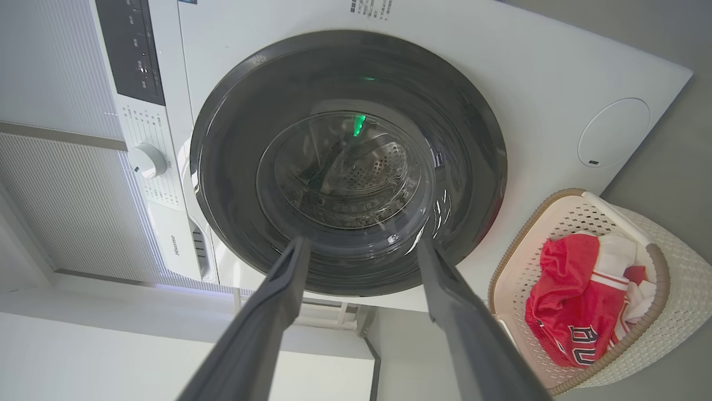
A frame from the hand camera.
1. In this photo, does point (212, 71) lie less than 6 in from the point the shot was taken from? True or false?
false
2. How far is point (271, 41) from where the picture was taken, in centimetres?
Roughly 32.9 cm from the viewpoint.
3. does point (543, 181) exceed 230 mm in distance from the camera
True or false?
true
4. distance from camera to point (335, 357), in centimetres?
The depth is 149.3 cm.
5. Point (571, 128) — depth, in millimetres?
Looks like 383 mm.
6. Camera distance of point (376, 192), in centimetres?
I'd say 50.4 cm.
